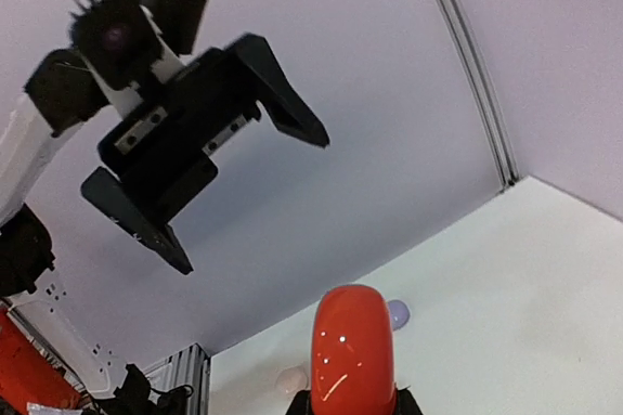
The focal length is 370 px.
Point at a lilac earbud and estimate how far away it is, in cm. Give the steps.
Pixel: (403, 309)
Opposite edges: (396, 299), (402, 327)
Span in the image = √((402 − 396)² + (327 − 299)²) = 29 px
Physical span ≈ 4.1 cm
Depth = focal length × physical span / span in the image = 370 × 4.1 / 29 = 52.3 cm
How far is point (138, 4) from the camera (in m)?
0.14
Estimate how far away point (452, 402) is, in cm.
36.3
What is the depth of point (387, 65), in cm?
57.4
